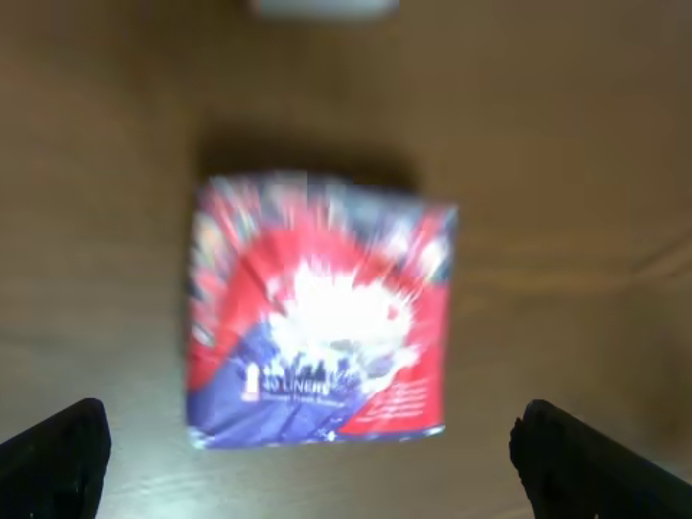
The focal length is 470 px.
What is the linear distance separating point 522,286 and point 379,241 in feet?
0.502

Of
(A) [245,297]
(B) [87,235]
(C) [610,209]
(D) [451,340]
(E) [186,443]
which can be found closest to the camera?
(A) [245,297]

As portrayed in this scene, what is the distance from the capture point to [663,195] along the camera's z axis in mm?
380

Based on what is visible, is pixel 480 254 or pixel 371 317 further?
pixel 480 254

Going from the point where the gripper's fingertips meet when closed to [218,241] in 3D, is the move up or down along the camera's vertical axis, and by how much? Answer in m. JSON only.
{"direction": "up", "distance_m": 0.042}

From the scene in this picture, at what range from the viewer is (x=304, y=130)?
0.267 metres

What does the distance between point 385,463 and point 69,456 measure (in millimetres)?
256

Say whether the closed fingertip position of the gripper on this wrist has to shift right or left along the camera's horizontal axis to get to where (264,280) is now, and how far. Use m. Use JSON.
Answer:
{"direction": "left", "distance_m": 0.028}

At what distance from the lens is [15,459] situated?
65 mm

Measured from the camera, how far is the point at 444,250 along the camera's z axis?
24.5 centimetres

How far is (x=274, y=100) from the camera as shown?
0.259 meters

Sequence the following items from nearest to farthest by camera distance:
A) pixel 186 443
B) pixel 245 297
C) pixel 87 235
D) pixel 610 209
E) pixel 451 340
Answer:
pixel 245 297 < pixel 87 235 < pixel 186 443 < pixel 451 340 < pixel 610 209

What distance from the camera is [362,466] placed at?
0.978ft

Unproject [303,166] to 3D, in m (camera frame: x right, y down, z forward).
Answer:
(-0.025, -0.053, 0.268)

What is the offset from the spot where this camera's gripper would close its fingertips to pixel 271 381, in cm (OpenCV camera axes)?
(-2.6, 2.2, 11.7)

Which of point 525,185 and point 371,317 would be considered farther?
point 525,185

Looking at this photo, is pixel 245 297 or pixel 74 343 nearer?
pixel 245 297

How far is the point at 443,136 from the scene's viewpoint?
0.301 metres

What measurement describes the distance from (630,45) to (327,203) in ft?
0.935

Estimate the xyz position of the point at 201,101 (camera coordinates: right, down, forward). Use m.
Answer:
(-0.077, -0.084, 0.244)

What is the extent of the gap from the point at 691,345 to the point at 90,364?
1.481 feet

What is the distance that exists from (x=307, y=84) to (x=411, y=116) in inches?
2.68

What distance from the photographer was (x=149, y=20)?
231mm

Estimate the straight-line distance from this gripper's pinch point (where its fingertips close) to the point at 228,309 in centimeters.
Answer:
11.8

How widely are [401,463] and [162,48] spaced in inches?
11.24

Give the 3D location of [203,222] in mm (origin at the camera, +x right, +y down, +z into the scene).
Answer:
(-63, -16, 202)

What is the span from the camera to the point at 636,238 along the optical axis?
0.372 metres
